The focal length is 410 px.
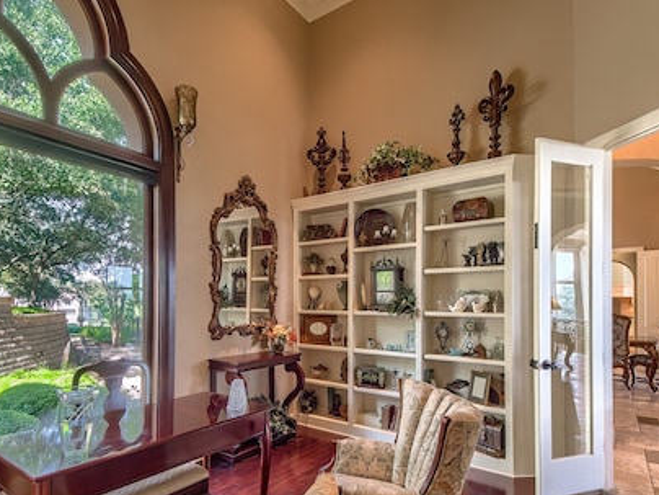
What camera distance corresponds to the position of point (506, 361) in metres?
3.32

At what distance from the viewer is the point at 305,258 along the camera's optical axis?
180 inches

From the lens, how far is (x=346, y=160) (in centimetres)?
464

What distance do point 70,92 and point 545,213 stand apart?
3.41 m

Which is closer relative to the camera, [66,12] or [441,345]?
[66,12]

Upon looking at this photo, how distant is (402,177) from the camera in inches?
159

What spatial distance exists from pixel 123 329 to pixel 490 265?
9.76 ft

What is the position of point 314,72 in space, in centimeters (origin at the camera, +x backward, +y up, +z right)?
(-508, 203, -22)

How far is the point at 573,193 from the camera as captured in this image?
3366mm

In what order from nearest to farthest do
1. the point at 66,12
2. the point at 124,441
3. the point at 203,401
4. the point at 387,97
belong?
the point at 124,441
the point at 203,401
the point at 66,12
the point at 387,97

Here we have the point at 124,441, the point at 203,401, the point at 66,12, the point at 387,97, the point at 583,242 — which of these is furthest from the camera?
the point at 387,97

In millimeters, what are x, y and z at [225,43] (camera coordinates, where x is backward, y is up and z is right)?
(-3942, 1874, -990)

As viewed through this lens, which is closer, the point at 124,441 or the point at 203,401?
the point at 124,441

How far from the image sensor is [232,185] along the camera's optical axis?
385 cm

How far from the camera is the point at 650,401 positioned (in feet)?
19.7

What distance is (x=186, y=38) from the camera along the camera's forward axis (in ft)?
11.6

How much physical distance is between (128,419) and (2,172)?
5.53 ft

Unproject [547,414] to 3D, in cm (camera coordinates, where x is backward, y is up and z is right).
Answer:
(-294, -117, 149)

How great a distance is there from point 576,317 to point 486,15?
274cm

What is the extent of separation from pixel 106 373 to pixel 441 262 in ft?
9.76

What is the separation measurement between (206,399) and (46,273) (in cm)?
134

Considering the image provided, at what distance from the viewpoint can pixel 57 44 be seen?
2.74 m

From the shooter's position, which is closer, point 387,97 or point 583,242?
point 583,242
